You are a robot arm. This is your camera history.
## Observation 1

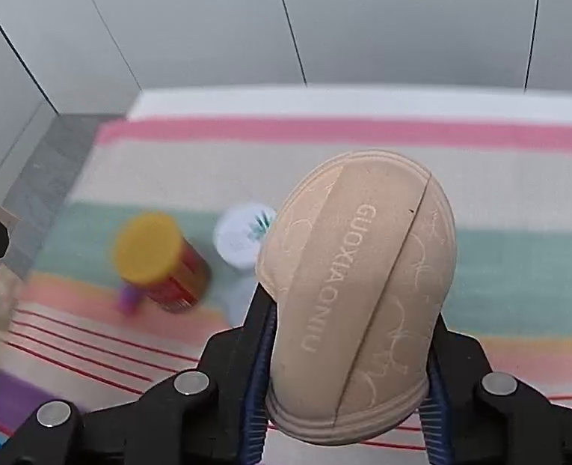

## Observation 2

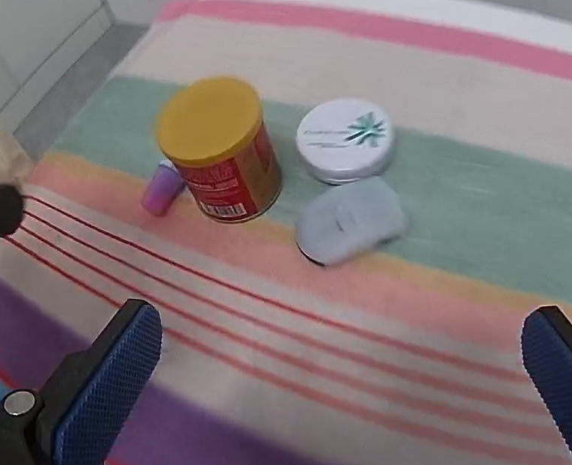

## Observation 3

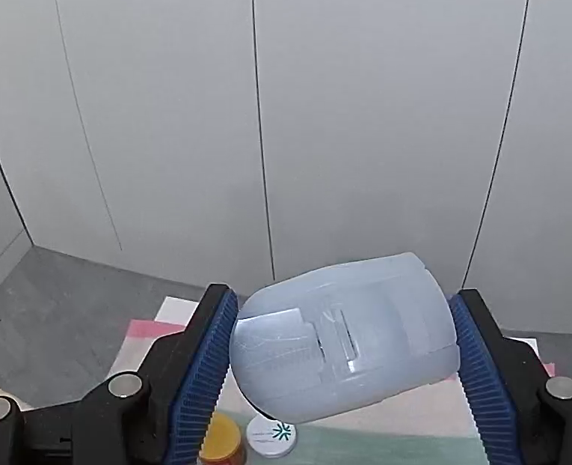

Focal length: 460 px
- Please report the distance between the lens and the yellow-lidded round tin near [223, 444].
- 43.3 cm
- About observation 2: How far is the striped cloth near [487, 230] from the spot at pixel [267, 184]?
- 11.9 cm
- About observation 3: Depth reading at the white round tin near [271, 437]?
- 48.0 cm
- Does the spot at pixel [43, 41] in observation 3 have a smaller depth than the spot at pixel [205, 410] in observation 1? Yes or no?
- no
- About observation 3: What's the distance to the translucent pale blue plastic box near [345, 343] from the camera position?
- 10.7 cm
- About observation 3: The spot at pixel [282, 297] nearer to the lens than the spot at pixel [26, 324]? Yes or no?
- yes
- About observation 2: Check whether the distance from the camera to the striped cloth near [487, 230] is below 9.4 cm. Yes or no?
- no
